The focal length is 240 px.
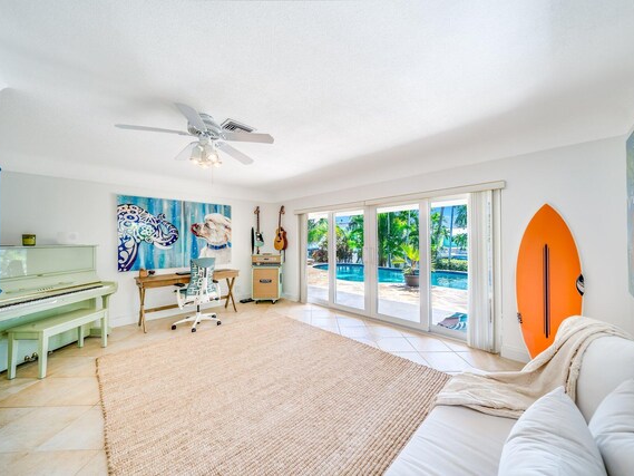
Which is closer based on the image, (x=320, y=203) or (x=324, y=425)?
(x=324, y=425)

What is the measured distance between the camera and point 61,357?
2663 millimetres

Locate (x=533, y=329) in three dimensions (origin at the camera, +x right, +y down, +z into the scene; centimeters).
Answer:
(215, 91, 231)

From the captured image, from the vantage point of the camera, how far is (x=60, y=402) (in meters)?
1.93

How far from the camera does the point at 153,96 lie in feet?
5.61

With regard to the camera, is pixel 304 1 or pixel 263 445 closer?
pixel 304 1

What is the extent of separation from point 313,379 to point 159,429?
3.85 ft

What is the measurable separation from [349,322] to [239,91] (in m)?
3.27

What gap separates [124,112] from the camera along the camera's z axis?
1928mm

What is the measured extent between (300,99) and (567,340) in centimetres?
221

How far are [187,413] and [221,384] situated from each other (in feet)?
1.21

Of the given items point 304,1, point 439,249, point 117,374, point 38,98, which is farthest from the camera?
point 439,249

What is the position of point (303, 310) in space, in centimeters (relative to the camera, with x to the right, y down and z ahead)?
(-23, 133, 436)

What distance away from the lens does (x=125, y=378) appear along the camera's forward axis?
2.22m

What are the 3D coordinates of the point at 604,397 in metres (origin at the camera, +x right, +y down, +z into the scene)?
(1.17, 0.65, 0.94)

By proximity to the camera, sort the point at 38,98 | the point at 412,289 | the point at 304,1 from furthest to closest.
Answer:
the point at 412,289 > the point at 38,98 > the point at 304,1

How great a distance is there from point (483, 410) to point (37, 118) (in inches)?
151

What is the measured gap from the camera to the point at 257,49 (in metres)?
1.29

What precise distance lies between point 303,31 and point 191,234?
153 inches

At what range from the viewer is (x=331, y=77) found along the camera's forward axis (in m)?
1.50

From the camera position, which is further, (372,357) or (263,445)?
(372,357)

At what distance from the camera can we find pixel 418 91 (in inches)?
64.2

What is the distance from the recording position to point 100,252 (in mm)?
3462
